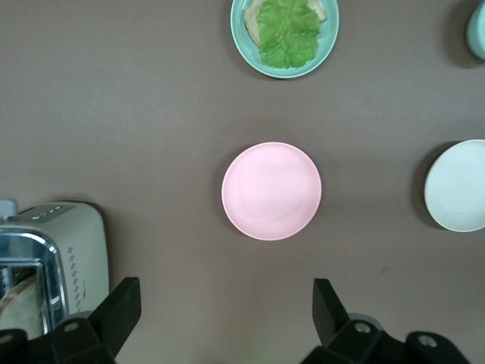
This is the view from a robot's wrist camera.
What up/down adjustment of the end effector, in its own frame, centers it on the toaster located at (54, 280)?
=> down 10 centimetres
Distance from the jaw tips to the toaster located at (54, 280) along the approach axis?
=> 26 centimetres
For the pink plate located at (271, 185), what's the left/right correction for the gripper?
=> right 6 centimetres
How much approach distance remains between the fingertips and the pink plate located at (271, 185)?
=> 44 centimetres
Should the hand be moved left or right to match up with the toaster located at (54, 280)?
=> left
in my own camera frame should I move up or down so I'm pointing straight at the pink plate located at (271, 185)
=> up
